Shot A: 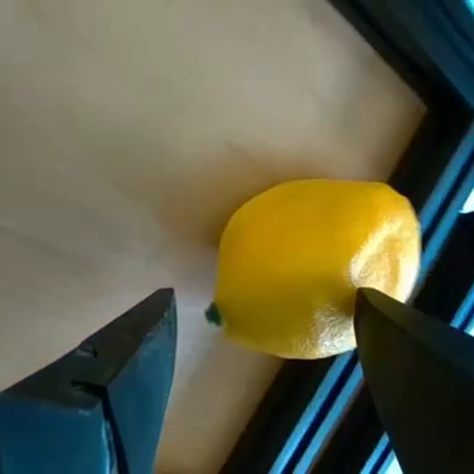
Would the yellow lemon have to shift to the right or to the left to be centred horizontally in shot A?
left

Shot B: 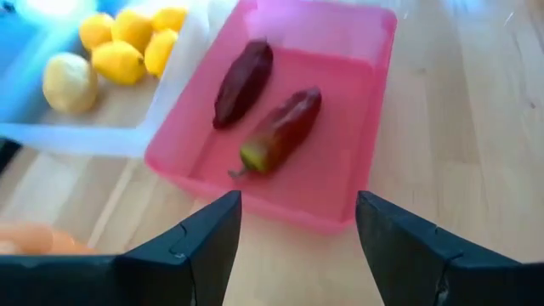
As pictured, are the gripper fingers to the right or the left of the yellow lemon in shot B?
right

